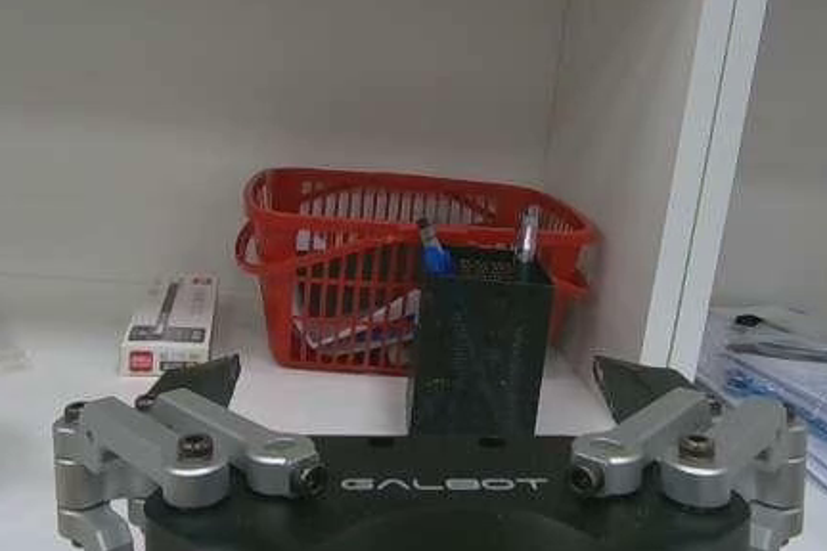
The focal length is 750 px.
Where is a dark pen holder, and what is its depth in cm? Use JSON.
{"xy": [481, 337], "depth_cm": 41.3}
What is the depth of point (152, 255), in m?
0.665
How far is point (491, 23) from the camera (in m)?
0.646
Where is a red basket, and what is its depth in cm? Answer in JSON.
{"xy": [334, 232], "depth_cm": 49.0}
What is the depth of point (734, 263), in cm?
71.6
